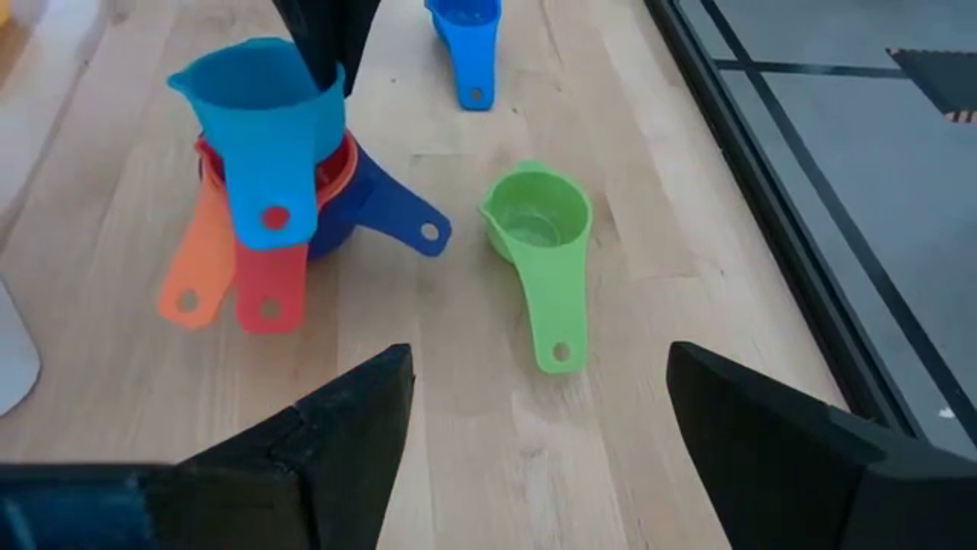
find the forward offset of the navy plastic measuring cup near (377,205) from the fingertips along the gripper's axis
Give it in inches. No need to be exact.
approximately 7 inches
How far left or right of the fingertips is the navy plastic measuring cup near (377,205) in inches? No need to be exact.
left 3 inches
